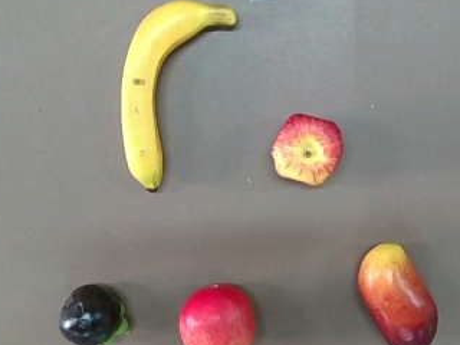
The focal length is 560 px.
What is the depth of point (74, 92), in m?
0.553
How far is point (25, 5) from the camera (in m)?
0.535
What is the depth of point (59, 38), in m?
0.542
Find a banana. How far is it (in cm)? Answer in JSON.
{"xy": [177, 20], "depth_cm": 51.2}
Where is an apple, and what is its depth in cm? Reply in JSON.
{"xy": [308, 150], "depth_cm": 50.5}
